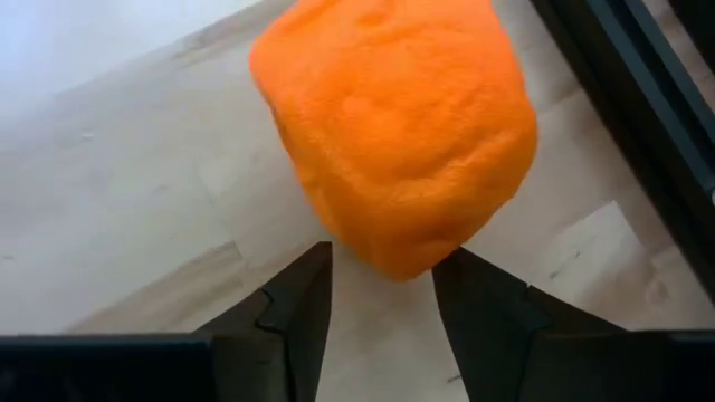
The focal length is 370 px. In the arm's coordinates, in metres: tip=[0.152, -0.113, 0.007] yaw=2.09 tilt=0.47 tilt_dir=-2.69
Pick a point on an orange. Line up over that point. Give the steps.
Orange: pixel (391, 123)
Where the gripper would land: (391, 260)
Gap right in the image ~ -0.005 m
Gap up in the image ~ 0.029 m
Image right, in the arm's axes = (cos(yaw), sin(yaw)) = (cos(2.09), sin(2.09)) = (-0.496, 0.868)
Image up, in the arm's axes = (-sin(yaw), cos(yaw)) = (-0.868, -0.496)
Move = gap right * image right + gap up * image up = -0.005 * (-0.496, 0.868) + 0.029 * (-0.868, -0.496) = (-0.023, -0.019) m
Goal = tip + move = (0.152, -0.113) + (-0.023, -0.019) = (0.129, -0.132) m
Length of the move = sqrt((-0.023)**2 + (-0.019)**2) = 0.030 m
Lined up before moving (within 0.02 m)? 0.030 >= 0.02, so no
